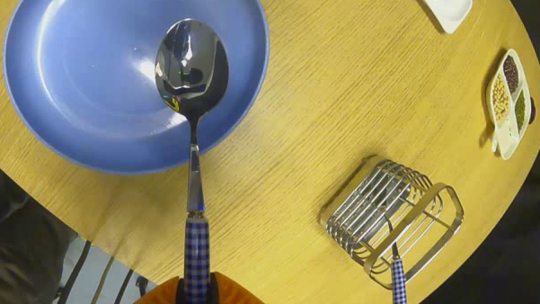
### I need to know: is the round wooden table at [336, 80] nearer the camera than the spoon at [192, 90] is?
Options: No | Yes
No

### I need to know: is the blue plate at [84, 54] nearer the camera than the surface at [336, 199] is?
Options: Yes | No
Yes

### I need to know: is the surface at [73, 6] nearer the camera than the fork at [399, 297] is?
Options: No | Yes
Yes

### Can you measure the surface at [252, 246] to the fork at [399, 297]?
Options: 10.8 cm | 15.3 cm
15.3 cm

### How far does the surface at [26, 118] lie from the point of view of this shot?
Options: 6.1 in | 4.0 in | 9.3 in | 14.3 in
6.1 in

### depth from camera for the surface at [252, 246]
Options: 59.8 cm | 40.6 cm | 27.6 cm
27.6 cm

